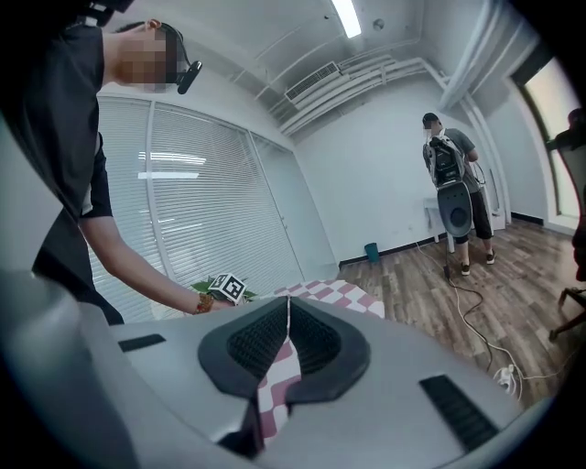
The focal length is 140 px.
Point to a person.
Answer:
(465, 145)

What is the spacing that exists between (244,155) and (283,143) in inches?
45.64

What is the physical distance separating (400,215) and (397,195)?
333 millimetres

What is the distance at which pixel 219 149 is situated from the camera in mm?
1060

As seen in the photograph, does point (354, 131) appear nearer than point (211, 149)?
No

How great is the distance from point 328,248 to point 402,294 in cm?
133.5

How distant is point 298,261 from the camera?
1508 millimetres

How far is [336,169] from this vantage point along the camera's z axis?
2295 millimetres

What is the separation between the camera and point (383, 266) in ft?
6.175

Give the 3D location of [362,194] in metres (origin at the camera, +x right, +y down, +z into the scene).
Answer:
(1.182, -0.612, 2.169)

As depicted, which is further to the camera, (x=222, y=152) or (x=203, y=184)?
(x=222, y=152)

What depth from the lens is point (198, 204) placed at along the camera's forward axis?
0.802 m

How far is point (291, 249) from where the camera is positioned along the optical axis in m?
1.469

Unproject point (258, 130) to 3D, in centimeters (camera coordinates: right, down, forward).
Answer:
(-47.1, -139.4, 165.3)

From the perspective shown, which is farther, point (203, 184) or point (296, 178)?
point (296, 178)

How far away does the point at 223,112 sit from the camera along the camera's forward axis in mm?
1168

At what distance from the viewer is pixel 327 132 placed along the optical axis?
2258mm

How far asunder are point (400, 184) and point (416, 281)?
1.511m
